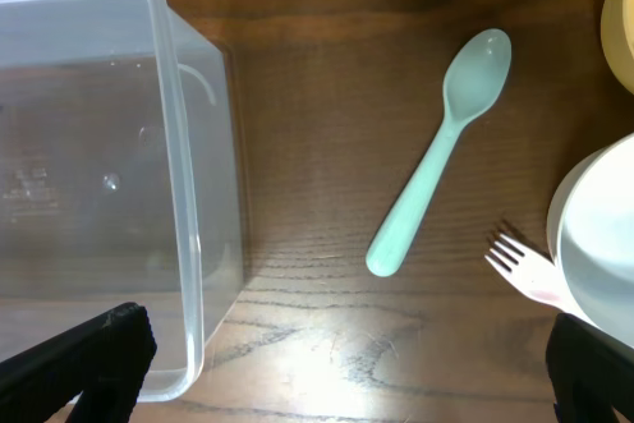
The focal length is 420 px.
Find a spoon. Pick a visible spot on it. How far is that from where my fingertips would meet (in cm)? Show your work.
Where the fingertips would meet: at (343, 343), depth ≈ 9.5 cm
Spoon: at (479, 67), depth ≈ 23.9 cm
Forward = object depth − fingertip depth = 23.9 − 9.5 = 14.4 cm
Right of the fingertips ≈ 7.9 cm
Down from the fingertips ≈ -10.7 cm
Distance = √(forward² + right² + down²) = √(14.4² + 7.9² + (-10.7)²) = 19.6 cm
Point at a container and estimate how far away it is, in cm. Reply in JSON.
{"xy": [90, 207], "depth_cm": 28.0}
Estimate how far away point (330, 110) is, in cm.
25.9
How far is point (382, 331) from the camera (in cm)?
27.1
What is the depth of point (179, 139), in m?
0.167
